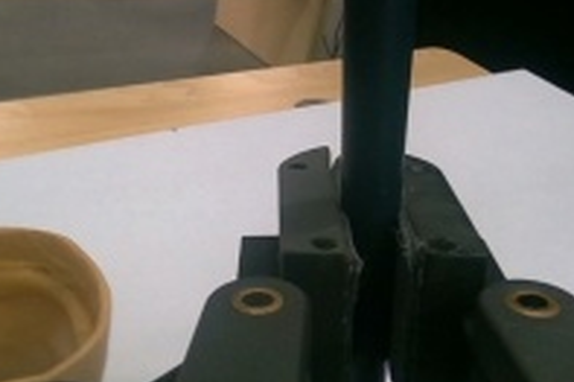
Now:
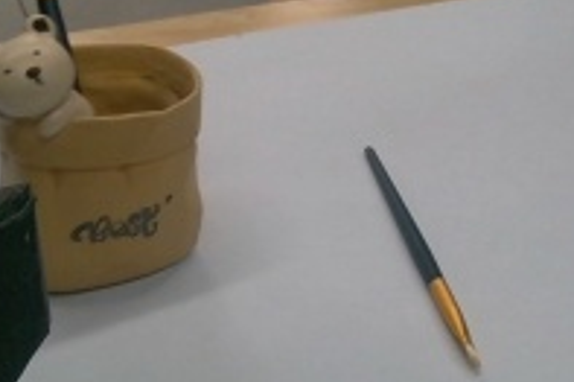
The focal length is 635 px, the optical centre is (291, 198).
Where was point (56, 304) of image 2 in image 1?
out of view
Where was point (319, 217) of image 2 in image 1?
out of view
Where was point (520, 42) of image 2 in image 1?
[485, 151]
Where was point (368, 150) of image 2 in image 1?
hidden
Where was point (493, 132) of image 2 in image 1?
hidden
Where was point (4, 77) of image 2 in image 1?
out of view
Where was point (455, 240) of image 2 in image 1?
out of view
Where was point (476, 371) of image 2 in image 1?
out of view
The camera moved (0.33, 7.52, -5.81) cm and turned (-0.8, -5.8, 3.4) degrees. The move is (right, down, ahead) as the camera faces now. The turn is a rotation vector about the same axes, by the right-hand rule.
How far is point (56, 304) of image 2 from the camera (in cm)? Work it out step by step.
Match in image 1: out of view, so can't triangulate
Estimated depth ≈ 24.7 cm
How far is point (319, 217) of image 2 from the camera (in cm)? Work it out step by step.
Match in image 1: out of view, so can't triangulate
Estimated depth ≈ 30.7 cm
